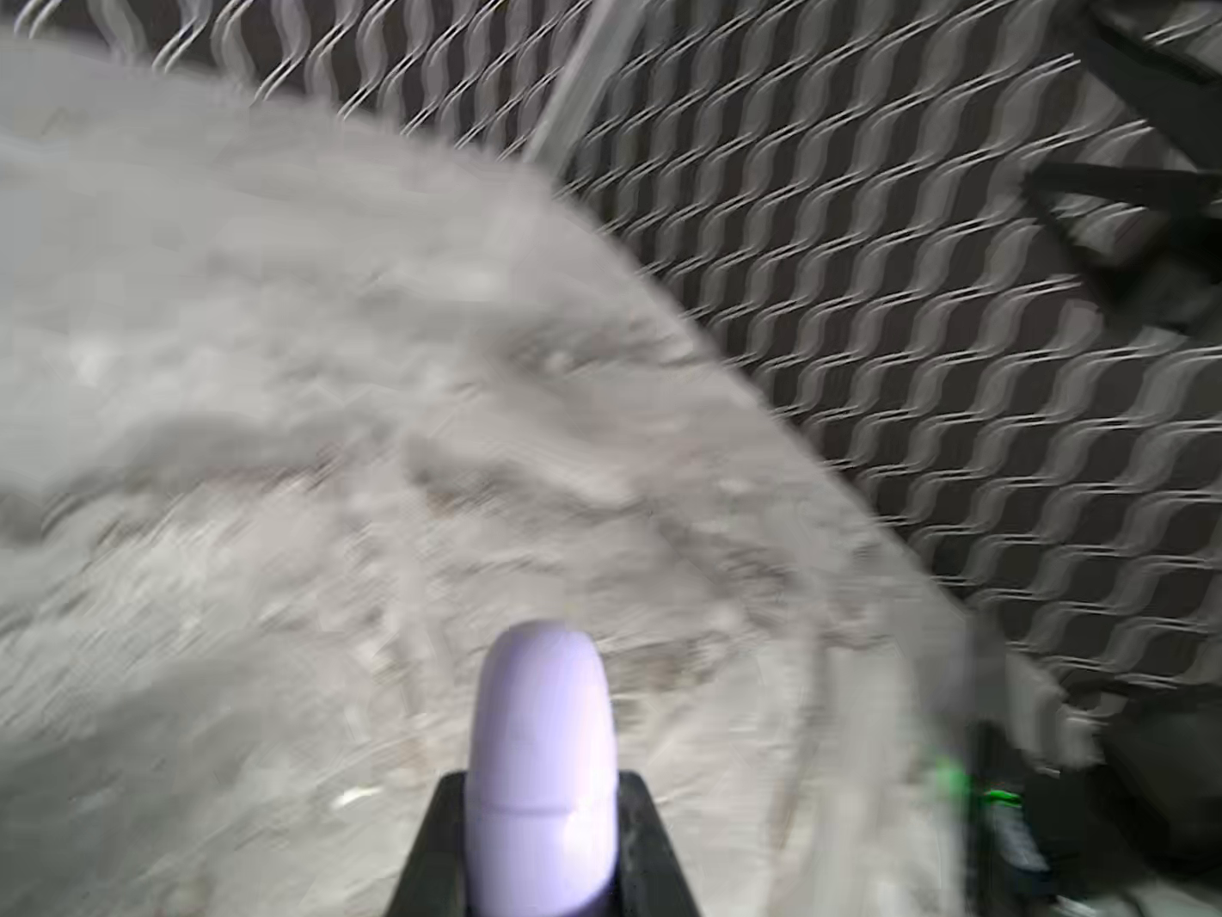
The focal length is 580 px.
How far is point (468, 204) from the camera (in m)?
0.55
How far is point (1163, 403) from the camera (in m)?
0.50
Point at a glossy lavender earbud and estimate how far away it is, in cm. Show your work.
Position in the image: (543, 730)
Edges: (464, 812), (615, 814)
Span in pixels = sqrt((615 - 464)**2 + (814 - 812)**2) = 151 px
Real span ~ 1.9 cm
Depth = focal length * real span / span in pixels = 580 * 1.9 / 151 = 7.3 cm
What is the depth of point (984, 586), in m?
0.61
